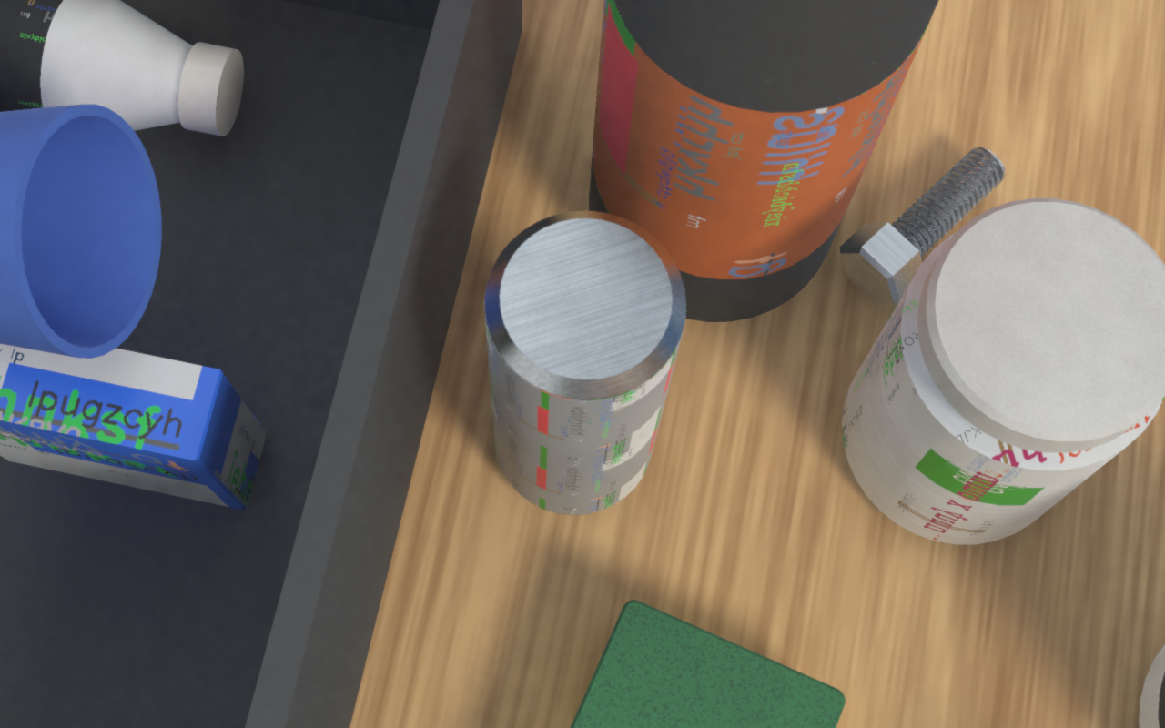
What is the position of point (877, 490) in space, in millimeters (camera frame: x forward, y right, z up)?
(532, 96, -41)

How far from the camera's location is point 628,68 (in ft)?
1.456

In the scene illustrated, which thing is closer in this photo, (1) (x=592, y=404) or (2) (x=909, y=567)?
(1) (x=592, y=404)

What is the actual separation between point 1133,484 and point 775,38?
248 mm

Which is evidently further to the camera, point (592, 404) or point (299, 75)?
point (299, 75)

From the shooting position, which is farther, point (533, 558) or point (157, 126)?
point (157, 126)

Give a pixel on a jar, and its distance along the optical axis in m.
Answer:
(1008, 370), 0.440 m

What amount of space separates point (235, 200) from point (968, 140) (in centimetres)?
26.4

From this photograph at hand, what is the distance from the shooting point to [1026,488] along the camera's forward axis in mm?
470

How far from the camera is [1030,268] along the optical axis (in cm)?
44.9

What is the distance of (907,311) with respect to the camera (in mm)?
464

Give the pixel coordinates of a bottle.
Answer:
(115, 65)

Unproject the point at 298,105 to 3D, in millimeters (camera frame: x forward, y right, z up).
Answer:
(588, -102, 93)

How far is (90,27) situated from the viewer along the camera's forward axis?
1.779ft

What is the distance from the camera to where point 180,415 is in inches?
18.45

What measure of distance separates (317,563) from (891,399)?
6.93 inches

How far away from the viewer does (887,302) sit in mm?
563

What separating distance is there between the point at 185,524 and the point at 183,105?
0.140 metres

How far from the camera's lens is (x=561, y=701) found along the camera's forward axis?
1.723ft
